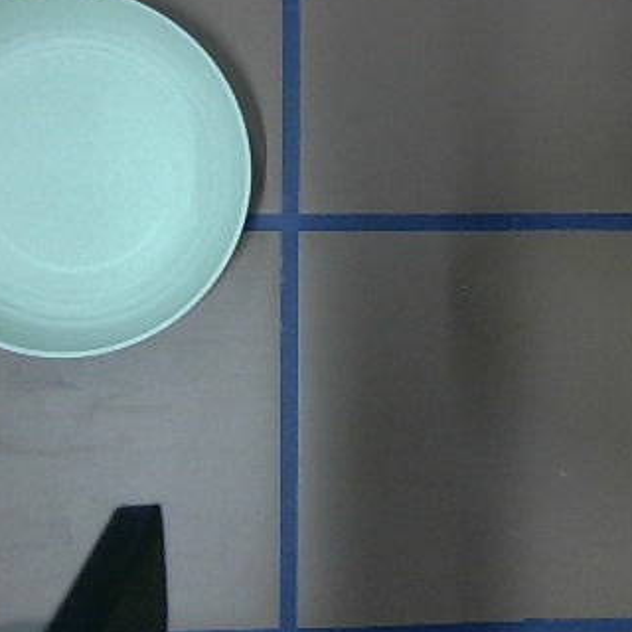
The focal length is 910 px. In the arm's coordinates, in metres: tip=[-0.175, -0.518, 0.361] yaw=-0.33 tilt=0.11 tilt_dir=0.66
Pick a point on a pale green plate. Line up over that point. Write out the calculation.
Pale green plate: at (66, 157)
Spot straight below the gripper: (349, 286)
Error right in the image ≈ -0.159 m
Error up in the image ≈ 0.076 m
Image right, in the arm's axes = (cos(yaw), sin(yaw)) = (cos(-0.33), sin(-0.33)) = (0.946, -0.324)
Image up, in the arm's axes = (-sin(yaw), cos(yaw)) = (0.324, 0.946)
Move = error right × image right + error up × image up = -0.159 × (0.946, -0.324) + 0.076 × (0.324, 0.946) = (-0.126, 0.123) m
New position = tip + move = (-0.175, -0.518) + (-0.126, 0.123) = (-0.301, -0.395) m
Length of the move = √((-0.126)² + 0.123²) = 0.176 m
Lined up to begin with (within 0.02 m)? 0.176 ≥ 0.02, so no
